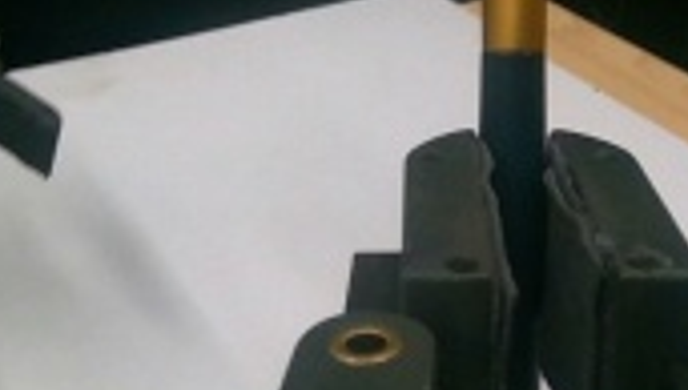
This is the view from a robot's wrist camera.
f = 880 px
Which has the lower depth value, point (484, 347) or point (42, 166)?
Point (484, 347)

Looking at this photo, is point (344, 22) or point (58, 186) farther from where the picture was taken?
Point (344, 22)

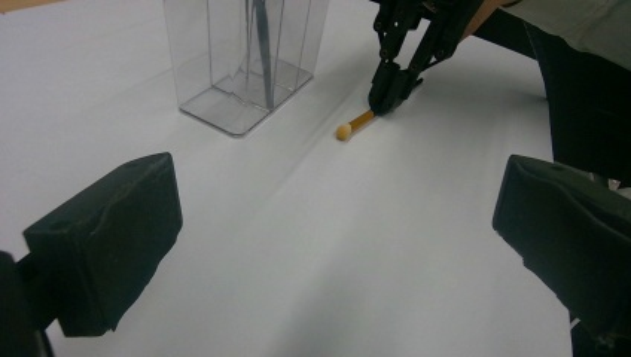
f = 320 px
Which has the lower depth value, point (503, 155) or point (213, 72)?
Point (213, 72)

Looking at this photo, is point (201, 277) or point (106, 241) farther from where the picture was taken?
Point (201, 277)

